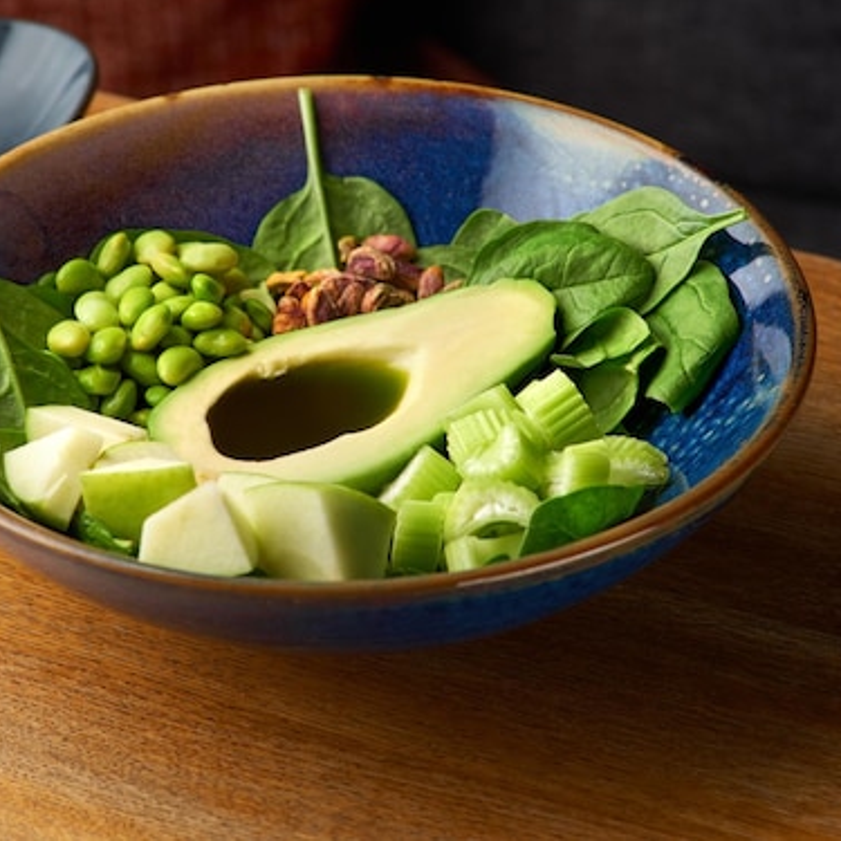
Distance of the blue ceramic bowl from the lens?
71.1 centimeters
The halved avocado — how long is it?
10.1 centimeters
